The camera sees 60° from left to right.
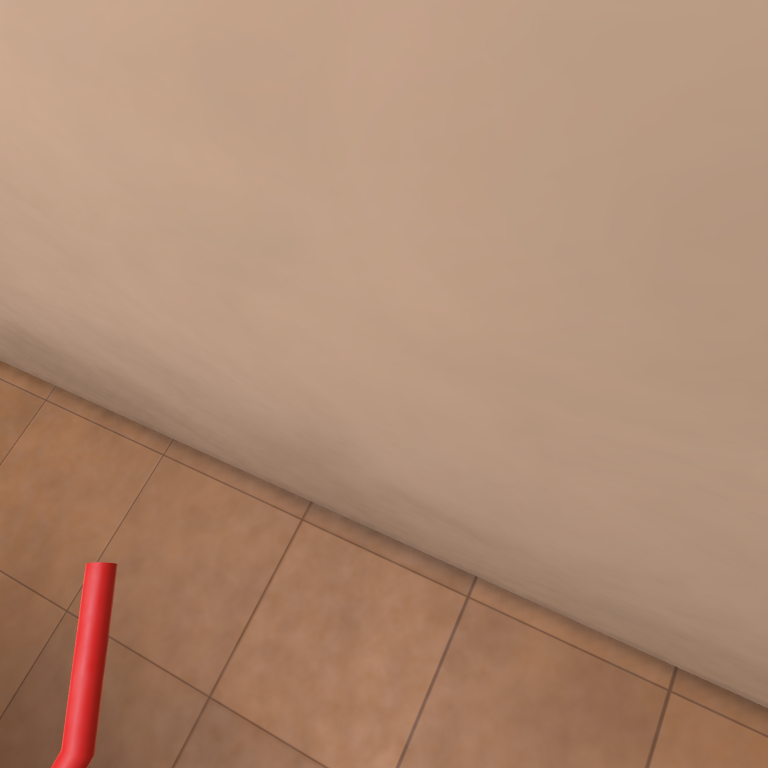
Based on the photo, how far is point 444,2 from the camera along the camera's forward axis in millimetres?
268

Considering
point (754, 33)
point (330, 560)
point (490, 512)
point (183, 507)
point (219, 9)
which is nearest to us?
point (754, 33)

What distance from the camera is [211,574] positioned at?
1.65 meters

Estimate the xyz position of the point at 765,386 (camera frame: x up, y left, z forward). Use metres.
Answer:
(-0.001, -0.227, 0.396)

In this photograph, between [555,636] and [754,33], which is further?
[555,636]

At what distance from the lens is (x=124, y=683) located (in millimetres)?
1572

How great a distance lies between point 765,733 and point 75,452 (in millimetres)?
1790

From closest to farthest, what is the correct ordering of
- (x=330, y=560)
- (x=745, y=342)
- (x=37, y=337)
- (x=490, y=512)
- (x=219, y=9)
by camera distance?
(x=219, y=9), (x=745, y=342), (x=490, y=512), (x=37, y=337), (x=330, y=560)

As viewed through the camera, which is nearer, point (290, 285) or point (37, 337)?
point (290, 285)

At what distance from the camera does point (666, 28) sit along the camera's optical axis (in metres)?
0.24

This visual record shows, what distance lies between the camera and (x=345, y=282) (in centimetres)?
52.6

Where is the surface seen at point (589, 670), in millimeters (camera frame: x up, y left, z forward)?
(-611, -438, 1418)

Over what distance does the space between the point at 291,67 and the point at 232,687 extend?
149.6 centimetres

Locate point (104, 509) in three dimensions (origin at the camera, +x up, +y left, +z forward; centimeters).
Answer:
(-33.6, 74.9, 178.2)

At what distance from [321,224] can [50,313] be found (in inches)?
33.19

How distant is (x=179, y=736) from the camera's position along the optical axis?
1.50 metres

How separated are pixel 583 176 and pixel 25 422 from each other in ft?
6.59

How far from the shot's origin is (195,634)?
1594mm

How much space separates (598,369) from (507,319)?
7.3 centimetres

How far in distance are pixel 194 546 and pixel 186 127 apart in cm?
143.1

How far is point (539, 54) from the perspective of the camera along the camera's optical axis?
0.882ft

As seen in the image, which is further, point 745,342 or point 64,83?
point 64,83

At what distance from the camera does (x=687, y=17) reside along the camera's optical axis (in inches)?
9.05
